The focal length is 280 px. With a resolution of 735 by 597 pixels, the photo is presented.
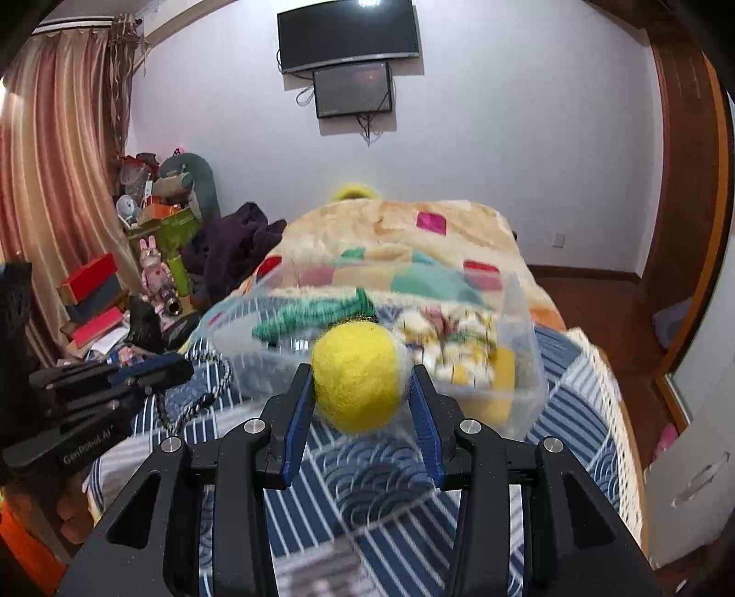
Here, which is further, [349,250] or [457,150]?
[457,150]

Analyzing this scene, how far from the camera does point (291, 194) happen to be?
1.567 meters

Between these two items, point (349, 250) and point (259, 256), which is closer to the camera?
point (349, 250)

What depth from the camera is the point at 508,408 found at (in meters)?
0.146

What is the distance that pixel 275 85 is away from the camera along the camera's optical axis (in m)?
1.194

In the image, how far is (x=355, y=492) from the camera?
0.545 feet

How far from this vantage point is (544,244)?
1.471 m

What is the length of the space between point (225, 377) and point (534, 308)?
0.494m

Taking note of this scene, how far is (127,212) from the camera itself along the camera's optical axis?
1.359 metres

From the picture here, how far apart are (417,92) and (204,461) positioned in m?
1.606

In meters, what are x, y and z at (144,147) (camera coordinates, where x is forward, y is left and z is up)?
(1.429, 1.622, 1.188)

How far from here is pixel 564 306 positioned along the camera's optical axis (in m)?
1.300

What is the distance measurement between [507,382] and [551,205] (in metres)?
1.674

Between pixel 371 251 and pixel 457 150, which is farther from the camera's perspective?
pixel 457 150

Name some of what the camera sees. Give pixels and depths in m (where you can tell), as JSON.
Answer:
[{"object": "yellow felt ball", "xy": [356, 377], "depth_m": 0.095}, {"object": "colourful patchwork blanket", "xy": [391, 230], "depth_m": 0.716}, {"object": "clear plastic box", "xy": [524, 368]}, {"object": "blue striped quilt", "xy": [368, 482], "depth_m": 0.172}, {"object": "green soft toy", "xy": [313, 312], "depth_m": 0.244}]

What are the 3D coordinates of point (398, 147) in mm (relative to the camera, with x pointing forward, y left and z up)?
(1334, -206, 834)

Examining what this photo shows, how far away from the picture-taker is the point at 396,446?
0.195 meters

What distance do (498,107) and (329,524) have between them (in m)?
1.697
